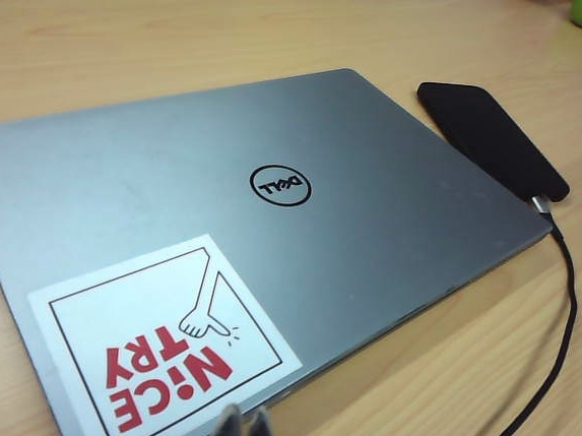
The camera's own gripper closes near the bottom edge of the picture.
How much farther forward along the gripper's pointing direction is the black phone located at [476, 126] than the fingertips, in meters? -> Approx. 0.362 m.
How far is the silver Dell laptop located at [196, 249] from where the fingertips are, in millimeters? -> Approx. 160 mm.
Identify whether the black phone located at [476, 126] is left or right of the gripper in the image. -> Right.
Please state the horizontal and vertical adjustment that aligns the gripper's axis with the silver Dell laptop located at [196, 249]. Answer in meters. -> Left: 0.042 m / down: 0.042 m.
